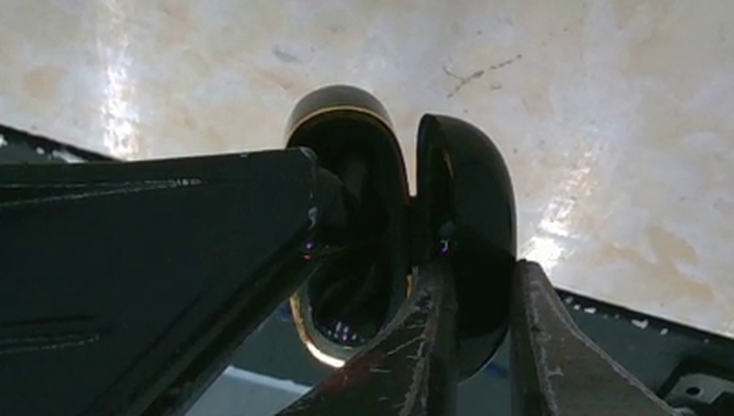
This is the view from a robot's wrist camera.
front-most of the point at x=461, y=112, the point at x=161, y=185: the point at x=161, y=185
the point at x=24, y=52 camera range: 31.3 centimetres
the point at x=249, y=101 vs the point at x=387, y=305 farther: the point at x=249, y=101
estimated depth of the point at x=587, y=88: 26.4 centimetres
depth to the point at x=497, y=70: 26.7 centimetres
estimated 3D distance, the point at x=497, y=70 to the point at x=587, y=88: 3.2 centimetres
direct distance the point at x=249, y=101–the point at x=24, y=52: 8.4 centimetres
